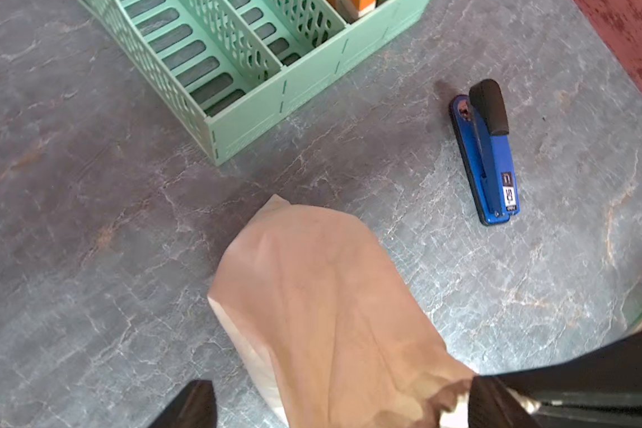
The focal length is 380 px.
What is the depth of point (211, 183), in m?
0.379
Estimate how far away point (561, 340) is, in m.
0.417
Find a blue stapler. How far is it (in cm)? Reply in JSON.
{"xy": [478, 111], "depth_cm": 43.3}
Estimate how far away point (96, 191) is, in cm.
35.2
